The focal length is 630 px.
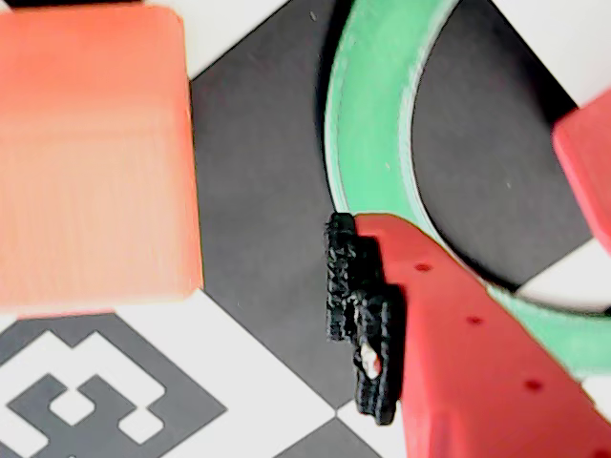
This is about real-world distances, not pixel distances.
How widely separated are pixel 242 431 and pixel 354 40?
0.06 m

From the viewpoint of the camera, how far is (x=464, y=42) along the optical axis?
7.4cm

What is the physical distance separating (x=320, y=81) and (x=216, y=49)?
13 millimetres

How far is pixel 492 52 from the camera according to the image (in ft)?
0.25

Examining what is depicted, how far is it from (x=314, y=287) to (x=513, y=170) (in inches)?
1.25

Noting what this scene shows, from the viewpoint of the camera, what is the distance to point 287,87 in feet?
0.25

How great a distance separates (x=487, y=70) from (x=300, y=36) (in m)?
0.02

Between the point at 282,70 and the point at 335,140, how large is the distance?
0.01 m

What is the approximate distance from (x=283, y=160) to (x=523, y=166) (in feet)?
0.10

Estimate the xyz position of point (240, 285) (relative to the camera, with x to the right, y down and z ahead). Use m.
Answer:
(-0.012, 0.008, 0.088)

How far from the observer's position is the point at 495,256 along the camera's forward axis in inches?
3.51

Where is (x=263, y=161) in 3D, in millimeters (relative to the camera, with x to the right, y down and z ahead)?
(-8, -8, 79)

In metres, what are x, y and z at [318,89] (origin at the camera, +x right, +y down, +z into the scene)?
(-0.001, -0.016, 0.076)

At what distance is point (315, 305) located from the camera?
0.299 ft

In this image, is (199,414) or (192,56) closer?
(192,56)

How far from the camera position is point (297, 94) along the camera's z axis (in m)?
0.08

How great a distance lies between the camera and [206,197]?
8.1 cm

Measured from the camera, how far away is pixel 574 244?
90 millimetres

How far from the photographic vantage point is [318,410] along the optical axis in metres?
0.10
